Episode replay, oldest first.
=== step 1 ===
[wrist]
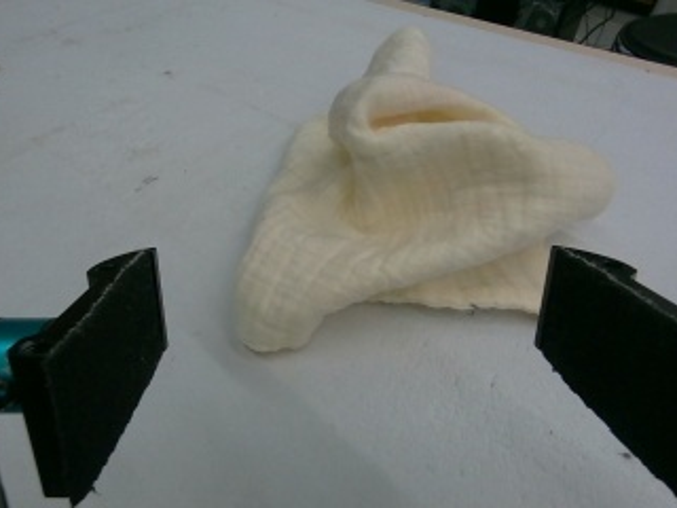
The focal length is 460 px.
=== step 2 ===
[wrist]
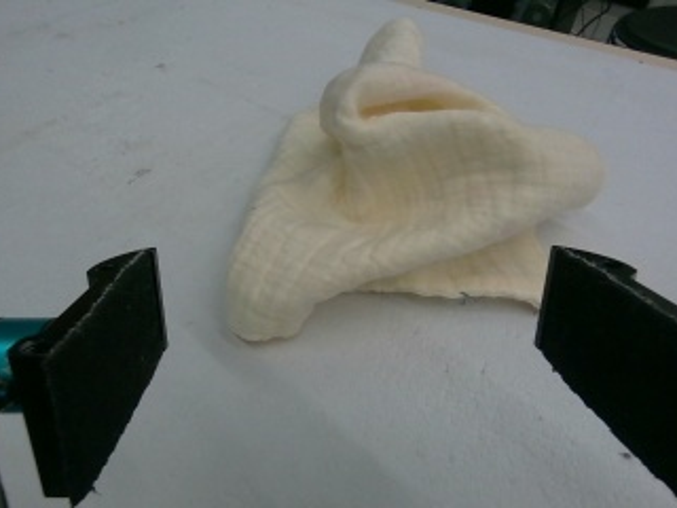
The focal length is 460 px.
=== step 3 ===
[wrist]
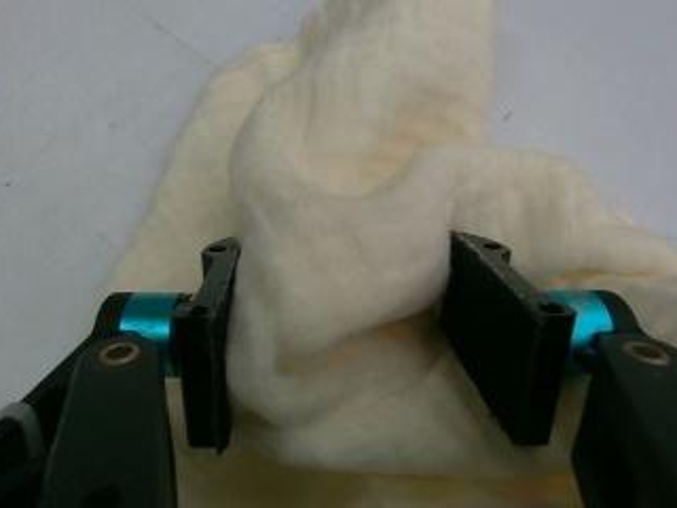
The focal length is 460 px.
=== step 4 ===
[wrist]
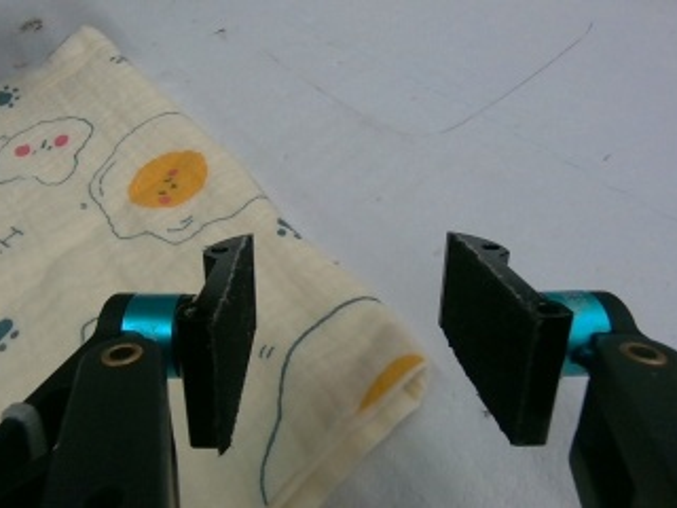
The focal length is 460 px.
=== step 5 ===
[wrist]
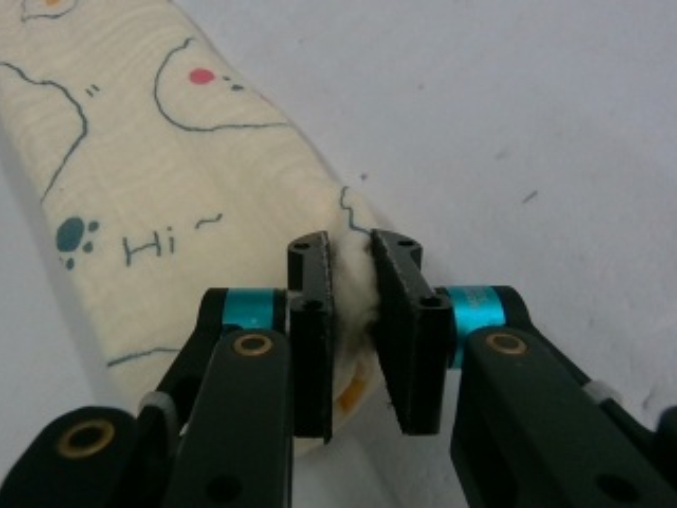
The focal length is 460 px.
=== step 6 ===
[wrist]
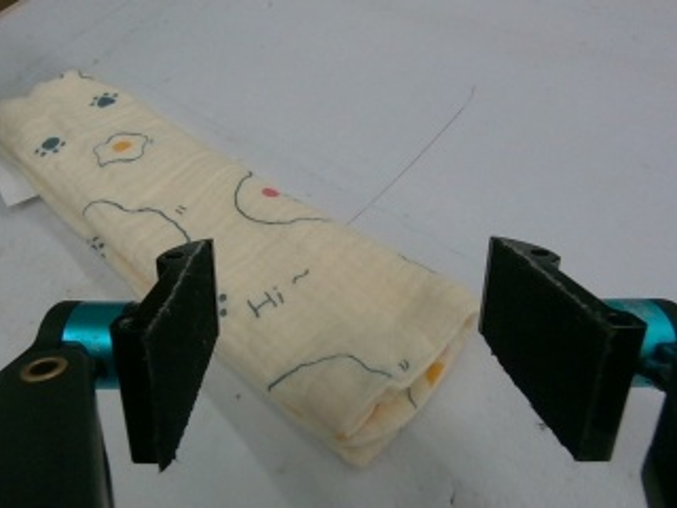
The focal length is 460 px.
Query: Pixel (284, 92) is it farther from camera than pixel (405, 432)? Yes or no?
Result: Yes
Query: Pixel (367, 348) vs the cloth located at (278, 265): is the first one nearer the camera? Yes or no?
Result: Yes
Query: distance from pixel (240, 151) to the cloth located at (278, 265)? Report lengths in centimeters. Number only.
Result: 10.4
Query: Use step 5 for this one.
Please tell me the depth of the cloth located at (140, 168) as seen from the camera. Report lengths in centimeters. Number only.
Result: 12.6
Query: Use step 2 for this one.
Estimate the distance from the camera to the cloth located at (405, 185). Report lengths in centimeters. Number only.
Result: 19.5
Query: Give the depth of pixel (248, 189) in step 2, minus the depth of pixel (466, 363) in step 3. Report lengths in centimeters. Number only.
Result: 15.7
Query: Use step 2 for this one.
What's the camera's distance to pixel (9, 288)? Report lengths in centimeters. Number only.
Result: 19.5
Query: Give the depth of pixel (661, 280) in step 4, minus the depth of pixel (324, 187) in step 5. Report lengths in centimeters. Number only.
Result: 5.0
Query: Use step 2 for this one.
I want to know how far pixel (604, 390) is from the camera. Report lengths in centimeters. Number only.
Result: 8.5
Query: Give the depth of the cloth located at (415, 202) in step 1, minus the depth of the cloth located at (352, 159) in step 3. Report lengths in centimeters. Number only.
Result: 7.8
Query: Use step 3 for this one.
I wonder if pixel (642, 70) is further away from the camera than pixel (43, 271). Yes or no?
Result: Yes
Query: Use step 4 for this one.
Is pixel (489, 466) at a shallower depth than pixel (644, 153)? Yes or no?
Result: Yes
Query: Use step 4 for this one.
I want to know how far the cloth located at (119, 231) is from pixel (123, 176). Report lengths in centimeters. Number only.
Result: 3.4
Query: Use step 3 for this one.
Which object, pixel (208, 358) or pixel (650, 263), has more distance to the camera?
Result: pixel (650, 263)
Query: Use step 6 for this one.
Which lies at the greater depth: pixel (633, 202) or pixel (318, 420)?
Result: pixel (633, 202)
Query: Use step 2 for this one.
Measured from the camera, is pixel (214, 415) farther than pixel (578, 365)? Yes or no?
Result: Yes
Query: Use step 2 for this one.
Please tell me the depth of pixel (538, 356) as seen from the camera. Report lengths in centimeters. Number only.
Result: 18.3
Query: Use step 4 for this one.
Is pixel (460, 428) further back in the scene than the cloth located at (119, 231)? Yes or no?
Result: No
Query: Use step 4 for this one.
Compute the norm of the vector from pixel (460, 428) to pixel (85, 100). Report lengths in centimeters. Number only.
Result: 25.5
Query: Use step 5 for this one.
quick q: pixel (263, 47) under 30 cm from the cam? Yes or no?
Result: Yes
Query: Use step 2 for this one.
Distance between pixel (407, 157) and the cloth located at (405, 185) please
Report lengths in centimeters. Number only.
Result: 1.2
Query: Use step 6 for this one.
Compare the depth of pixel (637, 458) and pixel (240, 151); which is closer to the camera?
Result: pixel (637, 458)
